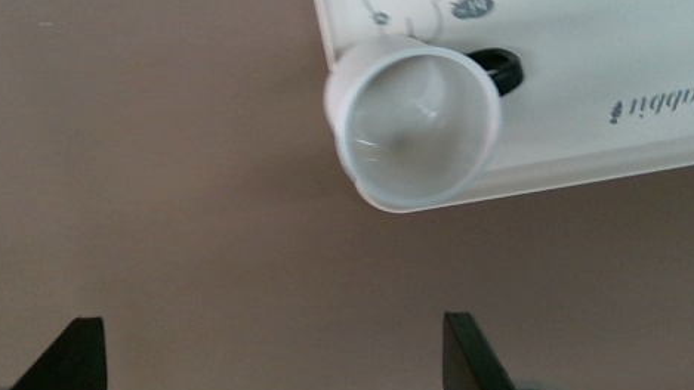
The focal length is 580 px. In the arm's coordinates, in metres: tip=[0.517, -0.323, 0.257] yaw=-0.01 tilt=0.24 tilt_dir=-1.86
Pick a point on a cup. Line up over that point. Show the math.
Cup: at (413, 105)
Where the gripper would land: (322, 83)
Gap right in the image ~ 0.065 m
Gap up in the image ~ -0.015 m
Image right, in the arm's axes = (cos(yaw), sin(yaw)) = (cos(-0.01), sin(-0.01)) = (1.000, -0.010)
Image up, in the arm's axes = (-sin(yaw), cos(yaw)) = (0.010, 1.000)
Move = gap right * image right + gap up * image up = 0.065 * (1.000, -0.010) + (-0.015) * (0.010, 1.000) = (0.065, -0.016) m
Target = tip + move = (0.517, -0.323) + (0.065, -0.016) = (0.582, -0.339) m
Length of the move = sqrt(0.065**2 + (-0.016)**2) = 0.067 m
Lined up already (within 0.02 m)? 0.067 >= 0.02, so no
